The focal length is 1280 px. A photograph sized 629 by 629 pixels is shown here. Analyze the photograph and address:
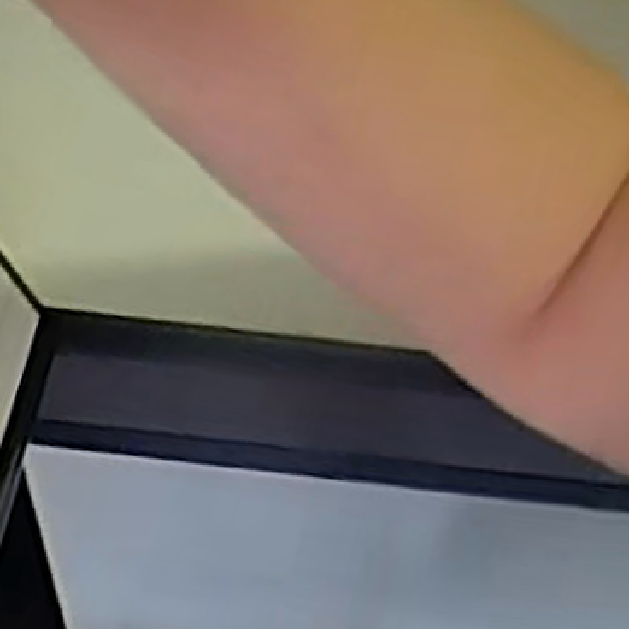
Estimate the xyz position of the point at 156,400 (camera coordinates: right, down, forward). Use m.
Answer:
(-0.064, 0.034, 0.522)

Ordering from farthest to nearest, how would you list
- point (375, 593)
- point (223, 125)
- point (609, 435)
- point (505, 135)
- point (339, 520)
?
point (375, 593) → point (339, 520) → point (609, 435) → point (505, 135) → point (223, 125)

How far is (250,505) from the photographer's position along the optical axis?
58.5cm

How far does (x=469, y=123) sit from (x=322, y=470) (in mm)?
276

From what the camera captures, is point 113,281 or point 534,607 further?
point 534,607

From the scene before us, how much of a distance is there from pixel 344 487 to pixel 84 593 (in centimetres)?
19.4

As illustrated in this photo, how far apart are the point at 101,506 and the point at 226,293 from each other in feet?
0.69

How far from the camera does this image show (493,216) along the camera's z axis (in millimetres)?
308

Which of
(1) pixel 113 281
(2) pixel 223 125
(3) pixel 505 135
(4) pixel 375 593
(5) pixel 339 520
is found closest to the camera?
(2) pixel 223 125

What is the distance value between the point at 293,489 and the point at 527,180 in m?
0.28

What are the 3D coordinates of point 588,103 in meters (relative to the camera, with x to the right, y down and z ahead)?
(0.071, -0.054, 0.324)

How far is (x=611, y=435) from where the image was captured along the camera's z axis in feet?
1.18

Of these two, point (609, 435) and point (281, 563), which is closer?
point (609, 435)

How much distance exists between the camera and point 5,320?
42.1cm

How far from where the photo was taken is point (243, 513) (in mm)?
594

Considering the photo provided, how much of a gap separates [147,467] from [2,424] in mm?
164

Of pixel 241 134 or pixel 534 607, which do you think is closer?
pixel 241 134

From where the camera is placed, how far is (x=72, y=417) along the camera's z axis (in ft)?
1.77

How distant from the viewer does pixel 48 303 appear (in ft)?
1.38

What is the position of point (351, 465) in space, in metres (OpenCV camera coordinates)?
(0.016, 0.063, 0.547)

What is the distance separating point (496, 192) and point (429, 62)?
37mm

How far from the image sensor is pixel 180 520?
604 millimetres

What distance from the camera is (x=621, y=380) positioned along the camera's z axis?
13.74 inches
